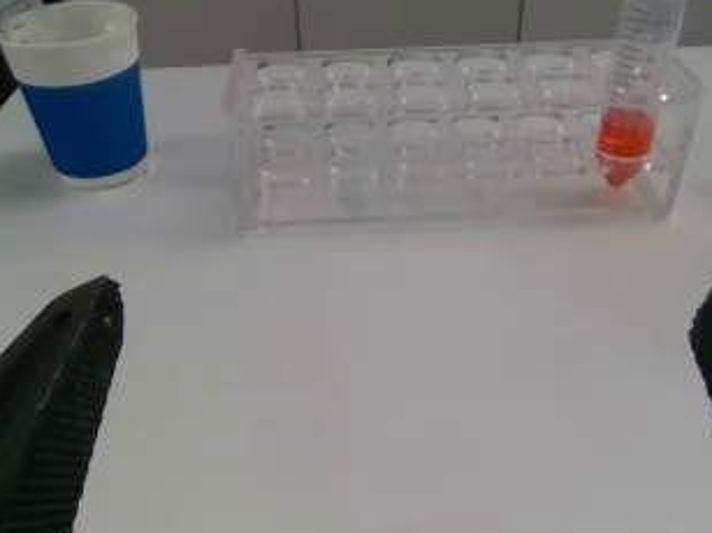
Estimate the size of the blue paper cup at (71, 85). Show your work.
Real span: about 11.0 cm
Opposite edges: (64, 2), (80, 187)
Span in pixels = sqrt((80 - 64)^2 + (187 - 2)^2) = 186 px
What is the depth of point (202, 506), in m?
0.278
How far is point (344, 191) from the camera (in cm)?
41.0
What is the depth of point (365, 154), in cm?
39.6
